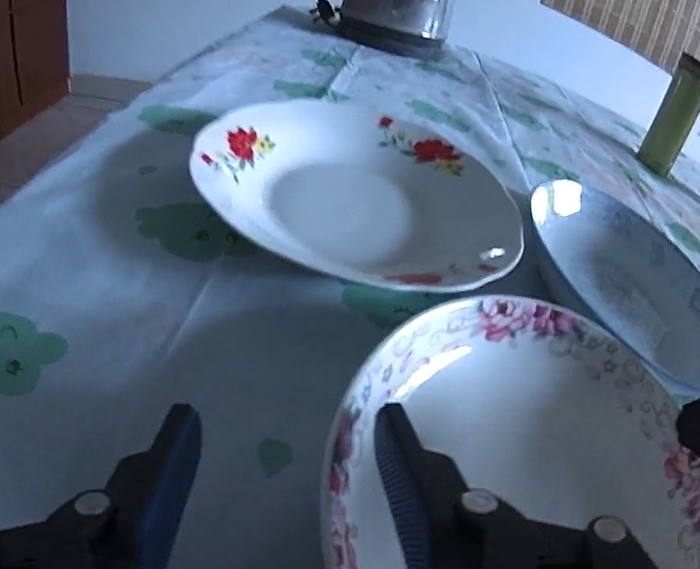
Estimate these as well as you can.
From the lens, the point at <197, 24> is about 68.1 in away.
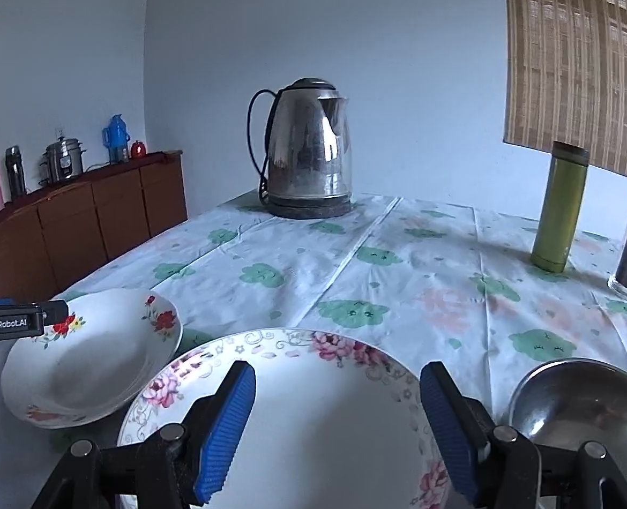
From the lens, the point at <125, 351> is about 9.6 in away.
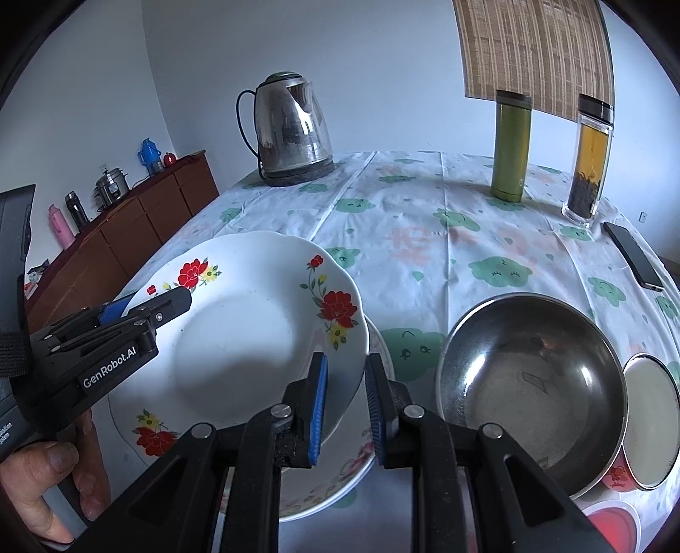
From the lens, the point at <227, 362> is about 6.1 in away.
